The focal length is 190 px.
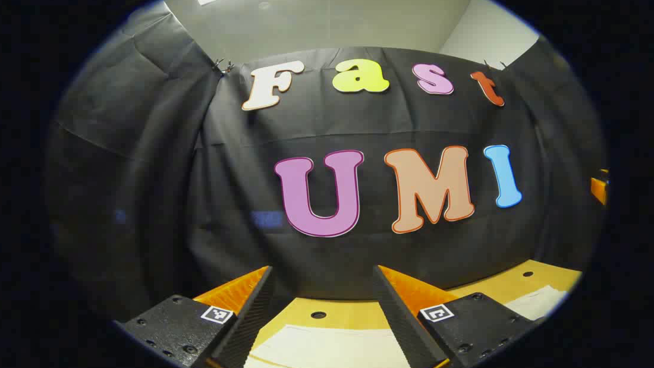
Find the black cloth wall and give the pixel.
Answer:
(141,163)

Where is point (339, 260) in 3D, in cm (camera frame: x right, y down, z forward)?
(4.4, 29.8, 60.2)

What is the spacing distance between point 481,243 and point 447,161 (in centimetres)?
39.8

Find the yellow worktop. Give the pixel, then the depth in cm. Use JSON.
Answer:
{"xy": [349, 309], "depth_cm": 53.9}

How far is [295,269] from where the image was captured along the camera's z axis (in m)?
0.617

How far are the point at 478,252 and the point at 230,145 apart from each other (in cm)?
110.9

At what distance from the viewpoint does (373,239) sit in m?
0.593

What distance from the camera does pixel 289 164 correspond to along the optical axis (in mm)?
651

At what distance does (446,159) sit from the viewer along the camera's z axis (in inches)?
23.35

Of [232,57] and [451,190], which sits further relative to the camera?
[232,57]

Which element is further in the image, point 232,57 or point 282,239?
point 232,57

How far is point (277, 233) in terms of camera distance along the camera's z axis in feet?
2.077

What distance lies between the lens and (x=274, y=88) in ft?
2.378

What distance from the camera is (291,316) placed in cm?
49.9

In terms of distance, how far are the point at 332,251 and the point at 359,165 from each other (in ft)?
1.114

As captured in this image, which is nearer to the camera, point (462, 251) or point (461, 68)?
point (462, 251)

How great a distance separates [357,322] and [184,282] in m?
0.700

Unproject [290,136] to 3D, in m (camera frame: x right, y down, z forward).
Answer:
(-0.135, -0.200, 0.674)

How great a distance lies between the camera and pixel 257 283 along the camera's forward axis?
105 mm
